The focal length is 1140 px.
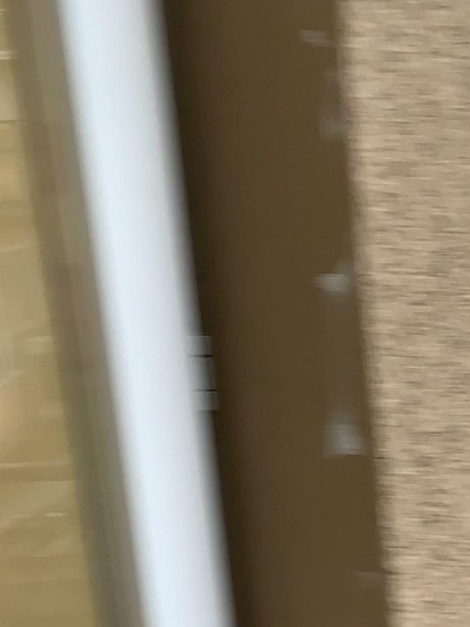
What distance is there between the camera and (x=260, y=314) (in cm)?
95

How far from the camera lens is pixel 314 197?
930 millimetres

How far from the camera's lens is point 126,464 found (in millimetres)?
858

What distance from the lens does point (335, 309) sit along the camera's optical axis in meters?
0.94

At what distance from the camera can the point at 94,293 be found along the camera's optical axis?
0.84 metres

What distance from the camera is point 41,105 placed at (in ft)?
2.72

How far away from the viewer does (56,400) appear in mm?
869

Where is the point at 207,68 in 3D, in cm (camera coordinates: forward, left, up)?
(94, 2, 20)

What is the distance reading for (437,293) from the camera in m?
1.05

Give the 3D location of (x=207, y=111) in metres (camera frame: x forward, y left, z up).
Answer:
(0.95, 0.02, 0.16)

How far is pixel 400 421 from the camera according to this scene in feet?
3.25
